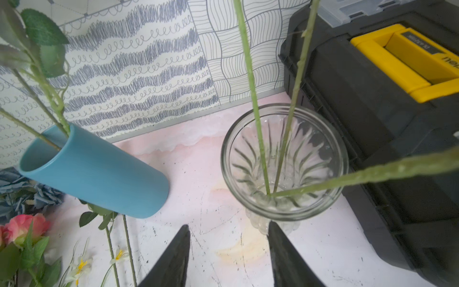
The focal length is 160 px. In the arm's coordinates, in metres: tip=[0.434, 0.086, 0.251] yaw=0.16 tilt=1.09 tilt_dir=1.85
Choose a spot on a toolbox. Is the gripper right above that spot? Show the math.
Toolbox: at (372, 99)
Going straight down, the gripper lands at: (255, 251)
Gap right in the picture ≈ 0.158 m
Gap up in the picture ≈ 0.131 m
Picture right, in the arm's axes = (cos(yaw), sin(yaw)) = (cos(0.16), sin(0.16)) = (0.987, 0.159)
Picture up, in the arm's axes = (-sin(yaw), cos(yaw)) = (-0.159, 0.987)
Move = gap right × picture right + gap up × picture up = 0.158 × (0.987, 0.159) + 0.131 × (-0.159, 0.987) = (0.135, 0.154) m
Target = tip + move = (0.434, 0.086) + (0.135, 0.154) = (0.569, 0.240) m
Length of the move = √(0.135² + 0.154²) = 0.205 m
Lined up (within 0.02 m)? 0.205 ≥ 0.02, so no
